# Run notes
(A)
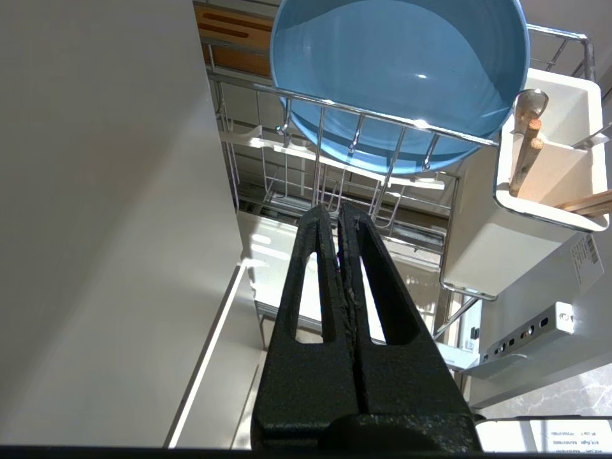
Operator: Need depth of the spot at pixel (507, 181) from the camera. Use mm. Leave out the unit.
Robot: 330
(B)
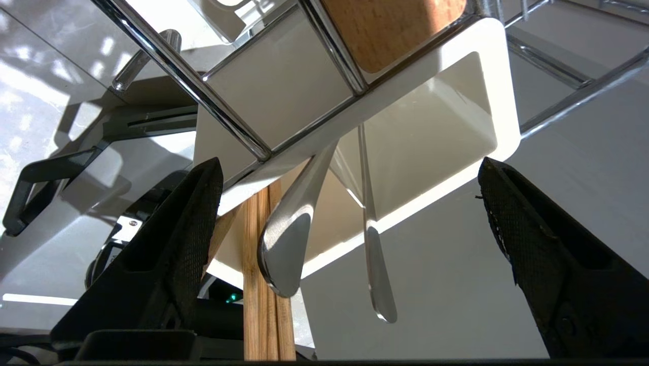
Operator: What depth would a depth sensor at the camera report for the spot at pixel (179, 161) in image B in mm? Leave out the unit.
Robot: 484
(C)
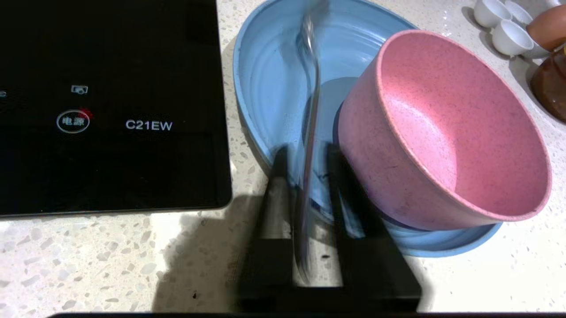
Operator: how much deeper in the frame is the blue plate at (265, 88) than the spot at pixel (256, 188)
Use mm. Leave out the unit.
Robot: 24
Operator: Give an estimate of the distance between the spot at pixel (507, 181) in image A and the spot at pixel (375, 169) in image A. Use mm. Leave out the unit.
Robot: 125
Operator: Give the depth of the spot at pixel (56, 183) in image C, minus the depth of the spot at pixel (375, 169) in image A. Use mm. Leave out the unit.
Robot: -289
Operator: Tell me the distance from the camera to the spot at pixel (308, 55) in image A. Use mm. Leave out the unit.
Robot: 392
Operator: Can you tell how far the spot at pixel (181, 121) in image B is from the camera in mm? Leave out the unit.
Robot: 465
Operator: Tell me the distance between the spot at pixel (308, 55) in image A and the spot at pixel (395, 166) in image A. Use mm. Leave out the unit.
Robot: 134
